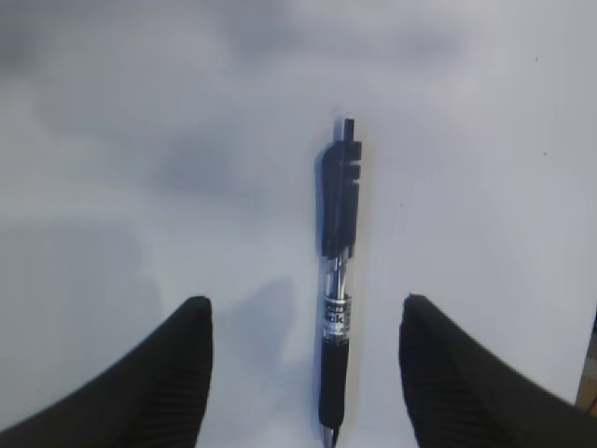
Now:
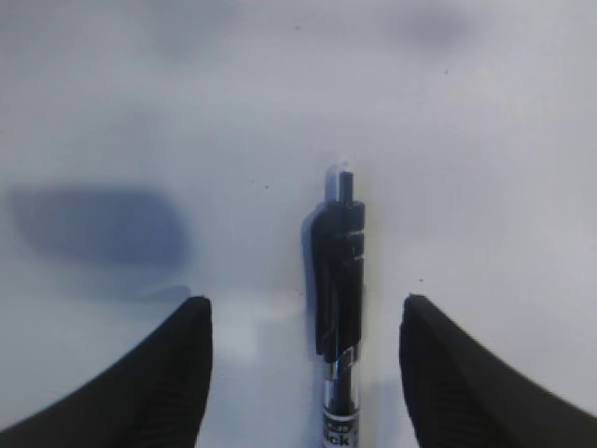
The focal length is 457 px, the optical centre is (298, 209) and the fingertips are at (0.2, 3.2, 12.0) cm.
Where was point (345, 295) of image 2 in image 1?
[345, 208]
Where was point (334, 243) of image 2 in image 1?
[338, 169]
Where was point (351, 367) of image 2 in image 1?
[346, 261]
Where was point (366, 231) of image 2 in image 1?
[362, 162]
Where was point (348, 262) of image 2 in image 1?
[348, 183]
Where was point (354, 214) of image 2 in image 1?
[353, 148]
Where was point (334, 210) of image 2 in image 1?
[339, 145]
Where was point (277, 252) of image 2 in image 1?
[295, 177]
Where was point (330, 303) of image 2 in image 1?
[333, 214]
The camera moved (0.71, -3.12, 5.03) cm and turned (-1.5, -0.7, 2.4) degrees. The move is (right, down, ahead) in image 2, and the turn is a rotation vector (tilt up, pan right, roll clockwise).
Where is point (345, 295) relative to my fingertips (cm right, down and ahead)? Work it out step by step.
Same point in image 1: (345, 208)
Lens distortion: small
With the camera's turn undone = (345, 208) rotated by (1.5, 0.7, -2.4) degrees = (350, 194)
Disparity in y = 194 - 295 = -101 px
Pixels from centre = 194 - 209 = -15 px
Depth = (focal length * move down - pixels from centre * move ahead) / disparity = (457 * (-3.12) - (-15) * 5.03) / (-101) = (-1425.84 - (-75.45)) / (-101) = -1350.39 / (-101) = 13.4 cm
Right of the camera = (x - centre x) * depth / focal length = (345 - 298) * 13.4 / 457 = 1.4 cm
Down from the camera = (y - centre y) * depth / focal length = (295 - 209) * 13.4 / 457 = 2.5 cm
Offset = (right, down, depth) - fingertips = (1.4, 2.5, 13.4) - (0.2, 3.2, 12.0) = (1.2, -0.7, 1.4) cm
Between the fingers? no
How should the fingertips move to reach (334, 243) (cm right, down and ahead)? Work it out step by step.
Same point in image 1: (338, 169)
Lens distortion: small
With the camera's turn undone = (338, 169) rotated by (1.5, 0.7, -2.4) degrees = (342, 155)
Disparity in y = 155 - 243 = -88 px
Pixels from centre = 155 - 209 = -54 px
Depth = (focal length * move down - pixels from centre * move ahead) / disparity = (457 * (-3.12) - (-54) * 5.03) / (-88) = (-1425.84 - (-271.62)) / (-88) = -1154.22 / (-88) = 13.1 cm
Right of the camera = (x - centre x) * depth / focal length = (334 - 298) * 13.1 / 457 = 1.0 cm
Down from the camera = (y - centre y) * depth / focal length = (243 - 209) * 13.1 / 457 = 1.0 cm
Offset = (right, down, depth) - fingertips = (1.0, 1.0, 13.1) - (0.2, 3.2, 12.0) = (0.8, -2.2, 1.1) cm
Between the fingers? no
